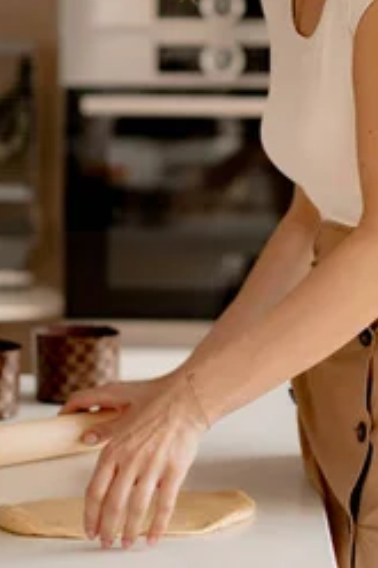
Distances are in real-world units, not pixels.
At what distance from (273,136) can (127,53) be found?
1.74 metres

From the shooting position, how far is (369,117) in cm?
148

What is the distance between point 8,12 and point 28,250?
2.54 ft

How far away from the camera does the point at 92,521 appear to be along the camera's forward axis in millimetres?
1389

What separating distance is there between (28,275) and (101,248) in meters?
0.61

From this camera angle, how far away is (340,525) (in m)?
1.68

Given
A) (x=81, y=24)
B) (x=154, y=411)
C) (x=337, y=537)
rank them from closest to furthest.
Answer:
(x=154, y=411) → (x=337, y=537) → (x=81, y=24)

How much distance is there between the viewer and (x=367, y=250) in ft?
4.82

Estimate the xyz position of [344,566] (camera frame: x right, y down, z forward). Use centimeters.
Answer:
(14, 26, 165)

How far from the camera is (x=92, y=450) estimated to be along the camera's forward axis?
5.82ft

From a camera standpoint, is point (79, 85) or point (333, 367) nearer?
point (333, 367)

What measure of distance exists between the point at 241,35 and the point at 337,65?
190cm

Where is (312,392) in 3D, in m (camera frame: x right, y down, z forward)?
(0.12, 0.10, 1.73)

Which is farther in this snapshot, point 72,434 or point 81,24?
point 81,24

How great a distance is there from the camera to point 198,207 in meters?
3.51

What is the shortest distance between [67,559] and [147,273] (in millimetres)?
2140

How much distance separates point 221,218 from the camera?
3.51 meters

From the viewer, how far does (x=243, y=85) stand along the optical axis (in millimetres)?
3485

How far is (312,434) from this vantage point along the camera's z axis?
1.72 metres

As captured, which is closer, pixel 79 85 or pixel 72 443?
pixel 72 443

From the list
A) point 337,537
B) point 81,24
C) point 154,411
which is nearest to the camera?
point 154,411

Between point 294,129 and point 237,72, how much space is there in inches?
71.6

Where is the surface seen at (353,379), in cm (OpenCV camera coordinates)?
(15, 9, 167)
